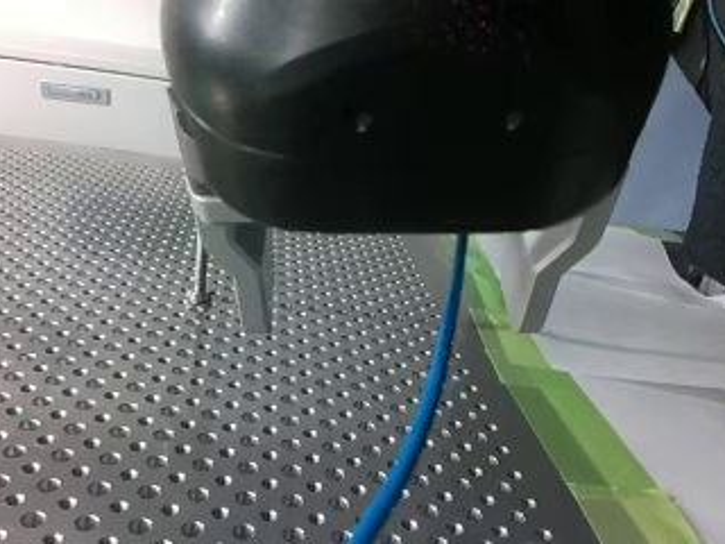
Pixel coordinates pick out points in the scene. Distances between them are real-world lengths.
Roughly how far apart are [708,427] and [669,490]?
9.2 centimetres

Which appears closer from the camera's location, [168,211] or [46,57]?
[168,211]

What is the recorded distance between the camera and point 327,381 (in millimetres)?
391

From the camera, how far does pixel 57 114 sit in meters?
1.22

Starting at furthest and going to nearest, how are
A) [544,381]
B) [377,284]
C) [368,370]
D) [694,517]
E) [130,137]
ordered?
[130,137] > [377,284] > [544,381] > [368,370] > [694,517]

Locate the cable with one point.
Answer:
(427, 397)

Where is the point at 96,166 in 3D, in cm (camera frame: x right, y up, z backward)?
(-28.2, 11.2, -72.5)

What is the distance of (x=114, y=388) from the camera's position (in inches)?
13.68

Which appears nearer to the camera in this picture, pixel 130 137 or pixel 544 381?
pixel 544 381

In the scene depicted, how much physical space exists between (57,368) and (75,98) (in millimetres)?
986

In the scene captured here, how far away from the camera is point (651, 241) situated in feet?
2.81

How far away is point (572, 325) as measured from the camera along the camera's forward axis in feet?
1.79

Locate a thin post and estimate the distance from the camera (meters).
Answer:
(202, 277), 0.458 meters

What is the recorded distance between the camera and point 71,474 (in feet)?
0.93

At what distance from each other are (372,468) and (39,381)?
6.82 inches

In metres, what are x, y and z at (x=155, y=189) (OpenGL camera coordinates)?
(-0.207, 0.083, -0.684)

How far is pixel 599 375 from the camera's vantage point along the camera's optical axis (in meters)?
0.46

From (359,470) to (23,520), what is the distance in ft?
0.47

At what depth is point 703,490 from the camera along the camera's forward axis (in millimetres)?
354
